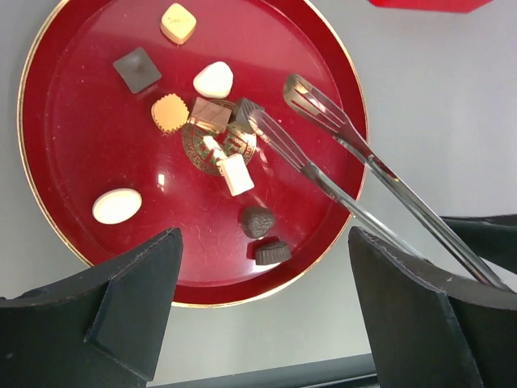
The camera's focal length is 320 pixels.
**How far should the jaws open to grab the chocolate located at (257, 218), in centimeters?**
~3.0 centimeters

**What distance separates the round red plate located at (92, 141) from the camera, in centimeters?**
~25.6 centimeters

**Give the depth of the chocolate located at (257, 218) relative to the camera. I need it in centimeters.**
~29.5 centimeters

